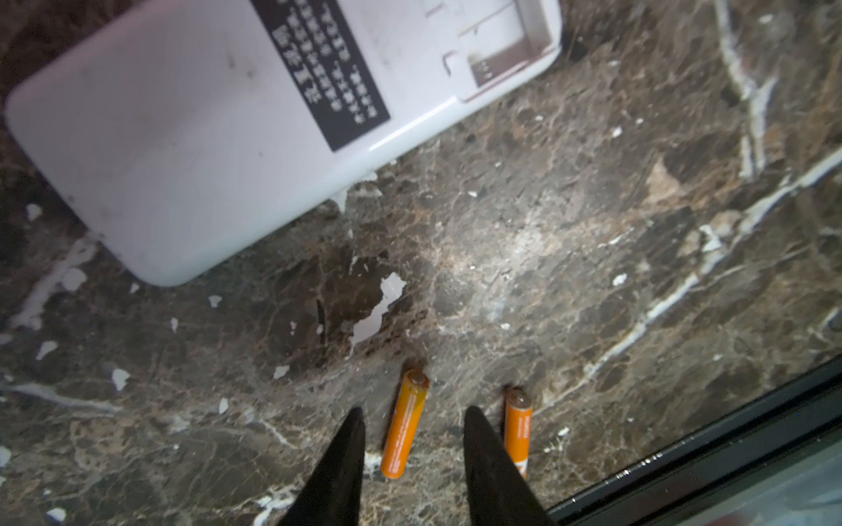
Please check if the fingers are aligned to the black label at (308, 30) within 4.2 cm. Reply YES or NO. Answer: NO
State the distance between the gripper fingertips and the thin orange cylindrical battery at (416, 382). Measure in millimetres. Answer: 19 mm
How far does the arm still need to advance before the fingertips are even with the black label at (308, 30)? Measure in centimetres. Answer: 2.0 cm
